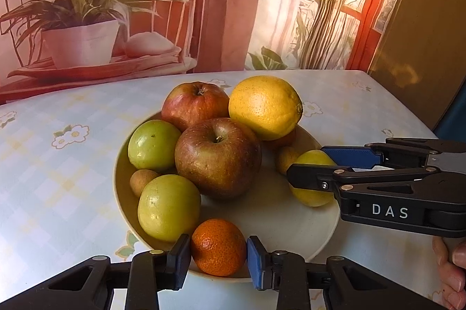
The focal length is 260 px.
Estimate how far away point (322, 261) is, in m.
0.197
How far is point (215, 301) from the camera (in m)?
0.169
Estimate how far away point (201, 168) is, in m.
0.178
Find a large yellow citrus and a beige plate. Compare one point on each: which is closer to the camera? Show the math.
Large yellow citrus: pixel (267, 104), depth ~ 19.1 cm
Beige plate: pixel (267, 211), depth ~ 21.7 cm
Compare the depths: 19.1 < 21.7
Closer: large yellow citrus
